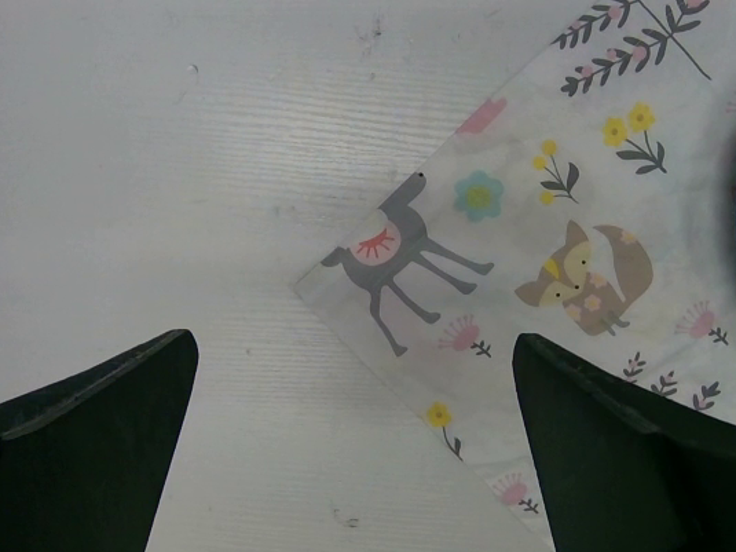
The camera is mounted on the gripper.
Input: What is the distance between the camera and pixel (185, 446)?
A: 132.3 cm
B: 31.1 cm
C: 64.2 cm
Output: B
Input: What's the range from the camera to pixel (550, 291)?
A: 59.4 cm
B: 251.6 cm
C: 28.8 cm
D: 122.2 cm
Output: C
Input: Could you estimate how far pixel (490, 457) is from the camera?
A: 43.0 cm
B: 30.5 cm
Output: B
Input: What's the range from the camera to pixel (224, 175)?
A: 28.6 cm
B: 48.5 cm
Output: A
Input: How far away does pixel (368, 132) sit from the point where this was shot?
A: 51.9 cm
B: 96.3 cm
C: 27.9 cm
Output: C
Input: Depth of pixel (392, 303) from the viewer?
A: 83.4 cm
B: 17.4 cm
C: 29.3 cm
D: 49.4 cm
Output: C
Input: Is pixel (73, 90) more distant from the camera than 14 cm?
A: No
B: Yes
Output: B
